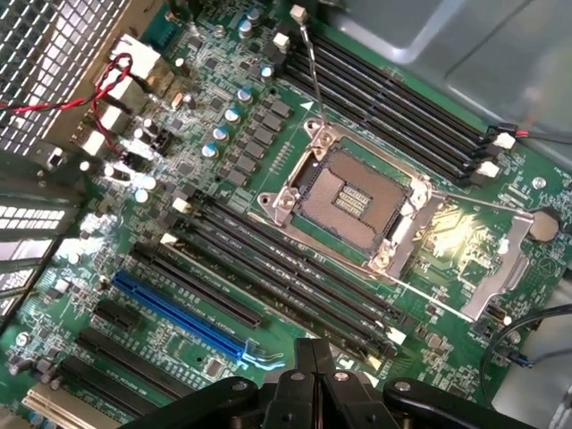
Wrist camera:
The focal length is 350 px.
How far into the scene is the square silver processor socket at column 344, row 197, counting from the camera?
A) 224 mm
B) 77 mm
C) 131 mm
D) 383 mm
A)
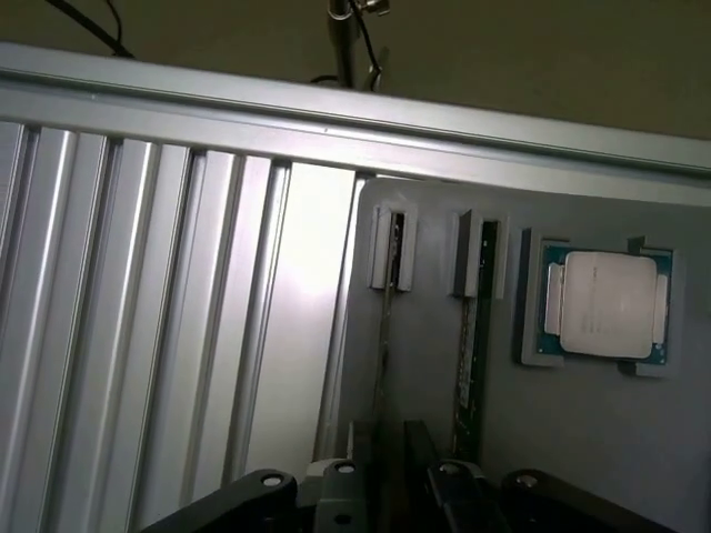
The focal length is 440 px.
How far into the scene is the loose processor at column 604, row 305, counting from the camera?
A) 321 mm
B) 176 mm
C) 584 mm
B)
